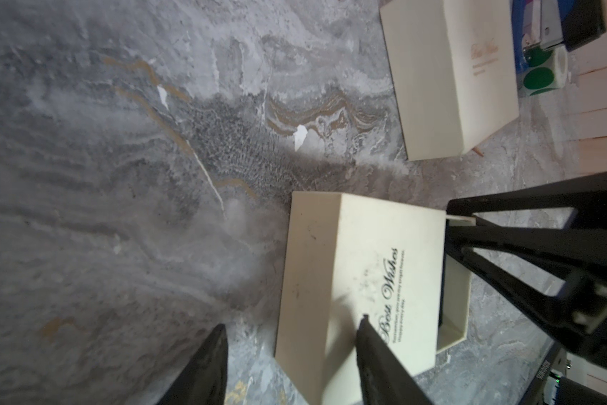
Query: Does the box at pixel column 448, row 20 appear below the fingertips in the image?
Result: No.
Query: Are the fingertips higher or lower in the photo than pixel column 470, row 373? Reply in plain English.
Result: In the photo, the fingertips appear higher than pixel column 470, row 373.
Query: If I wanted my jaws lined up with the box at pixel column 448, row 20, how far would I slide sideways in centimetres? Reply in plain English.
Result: Looks like 8.2 cm right.
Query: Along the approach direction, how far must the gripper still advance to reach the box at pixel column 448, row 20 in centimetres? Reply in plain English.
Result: That'd be 8.7 cm.
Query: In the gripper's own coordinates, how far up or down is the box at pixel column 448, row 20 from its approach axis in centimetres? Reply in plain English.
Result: That's 10.8 cm up, gripper frame.
